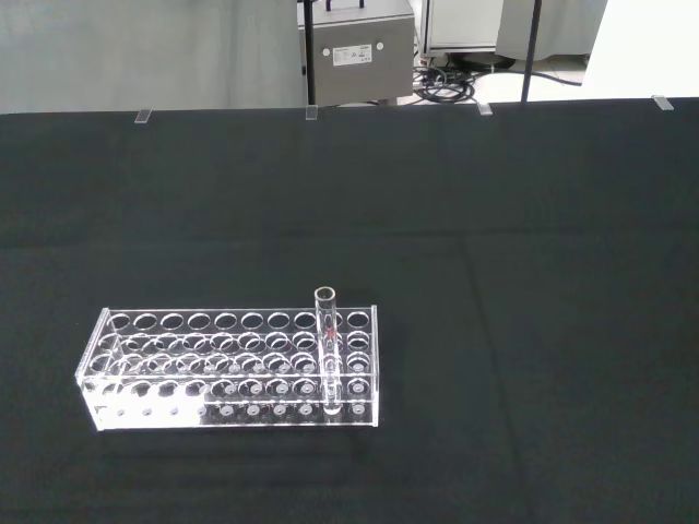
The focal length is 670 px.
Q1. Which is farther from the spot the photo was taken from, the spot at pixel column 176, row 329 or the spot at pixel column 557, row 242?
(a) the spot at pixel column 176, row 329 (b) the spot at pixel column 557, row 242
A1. (b)

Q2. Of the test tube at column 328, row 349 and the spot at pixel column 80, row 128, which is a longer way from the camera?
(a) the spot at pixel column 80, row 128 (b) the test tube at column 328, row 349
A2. (a)

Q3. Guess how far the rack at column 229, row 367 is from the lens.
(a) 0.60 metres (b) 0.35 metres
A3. (a)

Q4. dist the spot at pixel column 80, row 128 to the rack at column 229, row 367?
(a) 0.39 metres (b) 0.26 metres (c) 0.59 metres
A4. (c)

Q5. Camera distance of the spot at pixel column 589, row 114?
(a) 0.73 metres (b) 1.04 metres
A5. (b)

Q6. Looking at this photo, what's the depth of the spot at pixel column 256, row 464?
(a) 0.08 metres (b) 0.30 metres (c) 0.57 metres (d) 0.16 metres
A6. (c)

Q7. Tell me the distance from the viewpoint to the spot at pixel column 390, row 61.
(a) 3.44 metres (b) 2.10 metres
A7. (b)

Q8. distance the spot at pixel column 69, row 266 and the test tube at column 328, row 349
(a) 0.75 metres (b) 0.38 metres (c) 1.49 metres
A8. (b)

